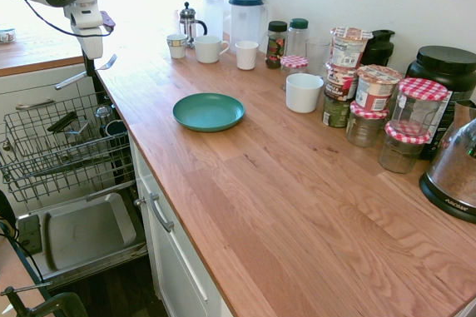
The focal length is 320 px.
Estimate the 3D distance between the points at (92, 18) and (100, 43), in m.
0.060
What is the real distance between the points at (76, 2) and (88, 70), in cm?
20.3
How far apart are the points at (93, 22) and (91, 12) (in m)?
0.033
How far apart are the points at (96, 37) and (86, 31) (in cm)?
2.6
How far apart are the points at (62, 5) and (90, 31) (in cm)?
8.9
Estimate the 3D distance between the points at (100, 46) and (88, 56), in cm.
3.9
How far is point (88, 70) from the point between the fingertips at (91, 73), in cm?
2.3
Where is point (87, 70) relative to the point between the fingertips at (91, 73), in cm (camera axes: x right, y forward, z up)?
0.0, -2.4, 0.5
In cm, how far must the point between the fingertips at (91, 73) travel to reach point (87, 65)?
4.0
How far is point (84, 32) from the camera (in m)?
0.778
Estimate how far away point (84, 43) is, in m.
0.785
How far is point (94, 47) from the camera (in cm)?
80.0
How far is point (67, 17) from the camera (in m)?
0.793
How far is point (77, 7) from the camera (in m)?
0.779
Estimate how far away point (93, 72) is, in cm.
93.5
